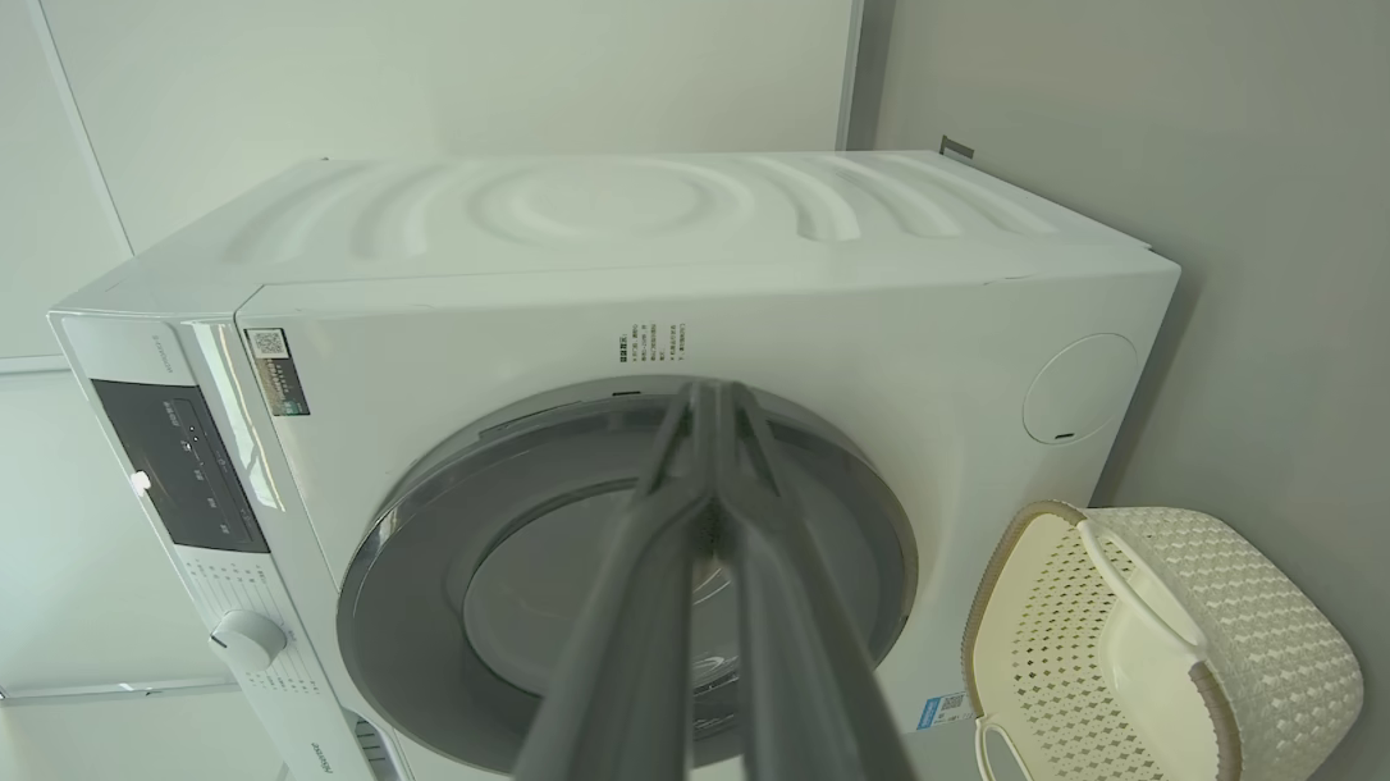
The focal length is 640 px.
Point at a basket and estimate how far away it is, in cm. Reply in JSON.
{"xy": [1161, 588], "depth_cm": 38.5}
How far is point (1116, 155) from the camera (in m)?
0.523
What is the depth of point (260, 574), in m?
0.425
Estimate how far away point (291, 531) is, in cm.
41.2
